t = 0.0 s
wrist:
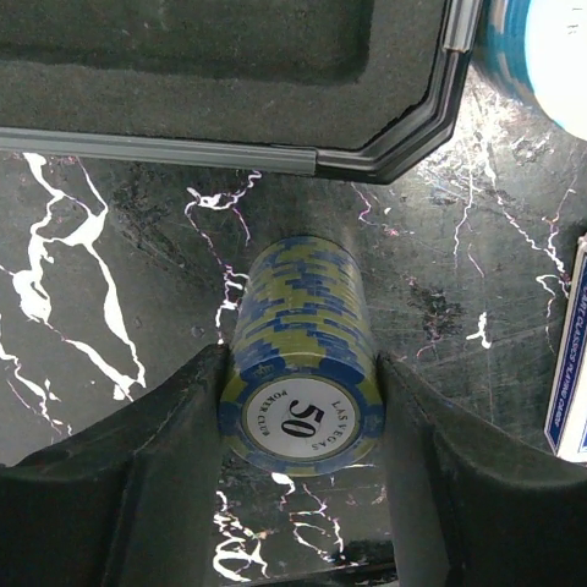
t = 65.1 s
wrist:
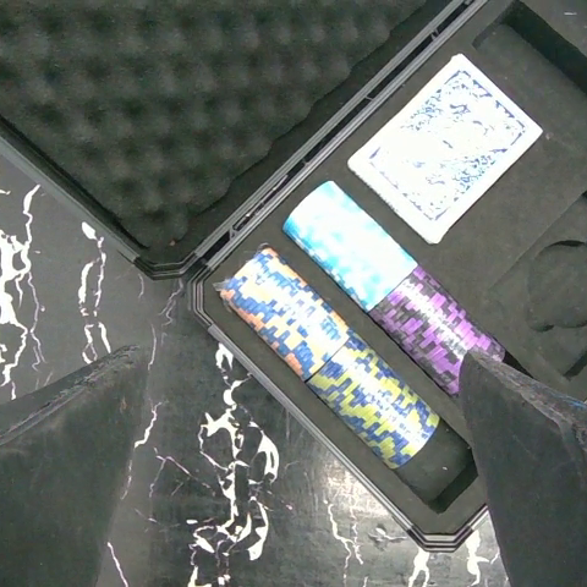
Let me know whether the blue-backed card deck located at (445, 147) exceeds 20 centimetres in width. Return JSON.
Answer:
{"answer": false}
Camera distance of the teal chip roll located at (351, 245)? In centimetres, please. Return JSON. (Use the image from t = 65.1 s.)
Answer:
{"answer_cm": 28.5}
